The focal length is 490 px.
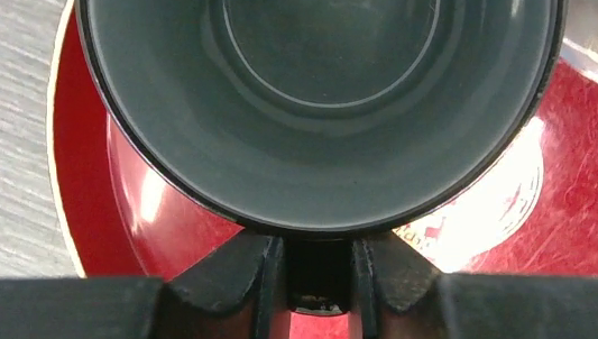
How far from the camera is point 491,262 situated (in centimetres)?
20.5

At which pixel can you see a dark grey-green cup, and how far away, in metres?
(321, 39), 0.126 metres

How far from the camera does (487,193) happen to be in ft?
0.633

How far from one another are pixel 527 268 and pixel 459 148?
0.130 m

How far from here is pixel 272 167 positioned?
0.374 ft

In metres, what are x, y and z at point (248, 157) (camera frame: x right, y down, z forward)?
(-0.012, -0.003, 0.114)

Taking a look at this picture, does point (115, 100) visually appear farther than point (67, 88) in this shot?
No

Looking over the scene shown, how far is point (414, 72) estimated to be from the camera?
0.121 meters

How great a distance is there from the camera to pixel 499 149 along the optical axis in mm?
97

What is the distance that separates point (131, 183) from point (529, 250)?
0.169 meters

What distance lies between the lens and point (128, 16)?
0.331ft

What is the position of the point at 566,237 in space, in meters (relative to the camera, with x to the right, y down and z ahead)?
(0.111, 0.028, 0.197)

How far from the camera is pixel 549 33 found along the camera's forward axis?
0.088m

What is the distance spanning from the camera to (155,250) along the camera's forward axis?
219mm

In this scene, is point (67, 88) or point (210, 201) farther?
point (67, 88)

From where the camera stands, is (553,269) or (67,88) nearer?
(67,88)
